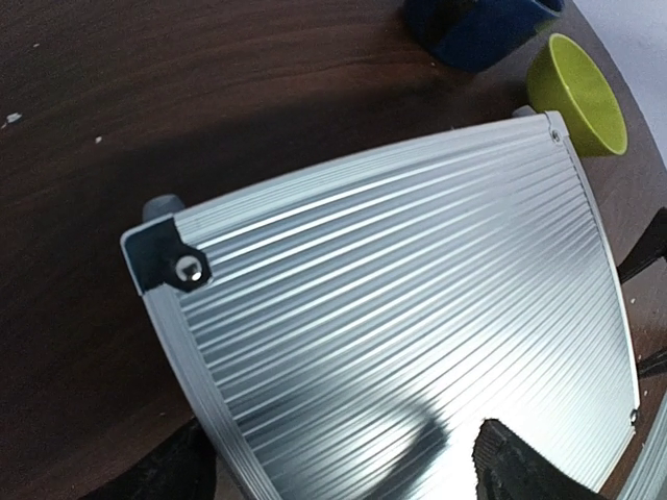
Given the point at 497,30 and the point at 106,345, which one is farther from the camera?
the point at 497,30

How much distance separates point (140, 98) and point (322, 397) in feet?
0.51

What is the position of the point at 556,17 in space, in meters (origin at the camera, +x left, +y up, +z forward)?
(-0.127, 0.145, 0.148)

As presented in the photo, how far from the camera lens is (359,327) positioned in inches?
3.68

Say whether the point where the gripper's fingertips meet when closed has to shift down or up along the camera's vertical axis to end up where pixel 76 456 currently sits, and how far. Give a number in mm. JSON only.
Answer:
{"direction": "down", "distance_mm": 31}

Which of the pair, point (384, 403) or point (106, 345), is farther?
point (106, 345)

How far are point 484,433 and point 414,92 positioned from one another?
192 millimetres

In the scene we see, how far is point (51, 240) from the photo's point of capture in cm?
11.5

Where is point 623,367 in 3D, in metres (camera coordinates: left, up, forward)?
(-0.158, -0.060, 0.148)

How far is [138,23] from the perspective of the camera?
0.14m

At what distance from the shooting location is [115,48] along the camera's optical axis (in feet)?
0.44

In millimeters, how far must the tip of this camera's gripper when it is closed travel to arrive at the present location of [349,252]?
55

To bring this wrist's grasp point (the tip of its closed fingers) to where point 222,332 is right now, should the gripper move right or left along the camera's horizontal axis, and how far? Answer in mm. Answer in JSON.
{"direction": "left", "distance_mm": 30}

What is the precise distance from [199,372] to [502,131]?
5.52 inches

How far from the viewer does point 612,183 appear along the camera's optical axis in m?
0.30

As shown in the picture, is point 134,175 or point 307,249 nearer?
point 307,249

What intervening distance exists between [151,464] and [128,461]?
7.7cm

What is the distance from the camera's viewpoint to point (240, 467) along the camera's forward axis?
7.6 cm

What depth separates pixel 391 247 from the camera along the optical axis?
0.330 feet

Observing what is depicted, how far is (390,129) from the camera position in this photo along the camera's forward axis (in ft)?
0.61

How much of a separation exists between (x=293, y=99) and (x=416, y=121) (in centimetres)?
7.5

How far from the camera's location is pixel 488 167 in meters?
0.12

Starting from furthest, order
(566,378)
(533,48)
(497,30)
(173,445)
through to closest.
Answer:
(533,48)
(497,30)
(566,378)
(173,445)

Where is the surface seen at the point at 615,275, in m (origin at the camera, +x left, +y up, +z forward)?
(-0.149, -0.008, 0.152)

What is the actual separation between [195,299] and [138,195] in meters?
0.08

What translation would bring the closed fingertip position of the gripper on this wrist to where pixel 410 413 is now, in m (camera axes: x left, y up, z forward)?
(-0.019, 0.008, 0.002)

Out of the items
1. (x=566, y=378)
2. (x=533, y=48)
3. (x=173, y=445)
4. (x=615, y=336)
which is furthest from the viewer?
(x=533, y=48)
